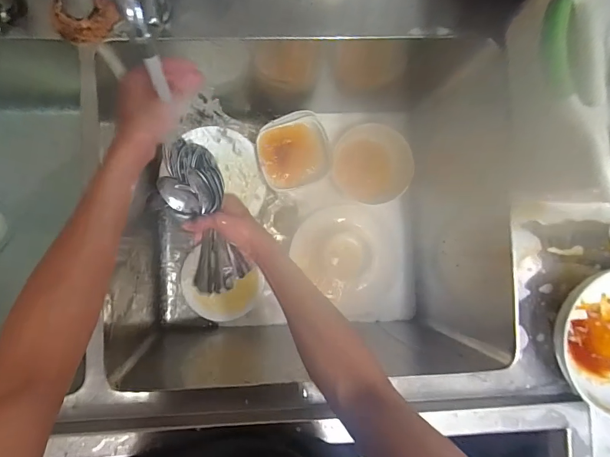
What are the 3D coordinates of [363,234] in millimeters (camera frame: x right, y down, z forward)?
(140, 14, 923)

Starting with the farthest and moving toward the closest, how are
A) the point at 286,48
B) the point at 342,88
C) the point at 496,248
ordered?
the point at 342,88 → the point at 286,48 → the point at 496,248

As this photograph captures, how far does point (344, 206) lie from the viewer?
0.917 m

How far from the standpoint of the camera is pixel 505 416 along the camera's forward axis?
0.573 m

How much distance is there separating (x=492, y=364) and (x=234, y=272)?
456 millimetres

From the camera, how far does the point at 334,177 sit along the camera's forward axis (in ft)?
2.977

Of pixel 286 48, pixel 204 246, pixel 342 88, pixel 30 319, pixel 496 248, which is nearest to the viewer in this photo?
pixel 30 319

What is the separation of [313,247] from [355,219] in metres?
0.121

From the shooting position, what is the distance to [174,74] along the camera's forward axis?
442 millimetres

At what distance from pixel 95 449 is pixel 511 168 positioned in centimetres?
71.0

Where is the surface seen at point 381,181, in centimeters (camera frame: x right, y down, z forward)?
(17.8, -11.0, 90.7)

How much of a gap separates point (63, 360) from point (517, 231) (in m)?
0.620

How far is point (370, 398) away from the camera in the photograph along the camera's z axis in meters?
0.399

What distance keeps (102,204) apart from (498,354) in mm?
635

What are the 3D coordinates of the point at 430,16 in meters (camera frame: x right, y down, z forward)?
(0.206, -0.352, 0.645)

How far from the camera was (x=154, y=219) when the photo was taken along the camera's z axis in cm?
85.7

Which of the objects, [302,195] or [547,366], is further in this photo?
[302,195]

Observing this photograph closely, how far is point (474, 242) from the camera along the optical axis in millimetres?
726

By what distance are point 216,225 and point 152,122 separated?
19.3 cm

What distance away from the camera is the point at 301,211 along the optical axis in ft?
3.021

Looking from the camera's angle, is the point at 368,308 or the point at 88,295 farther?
the point at 368,308

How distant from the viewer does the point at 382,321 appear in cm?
91.0

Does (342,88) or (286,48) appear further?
(342,88)
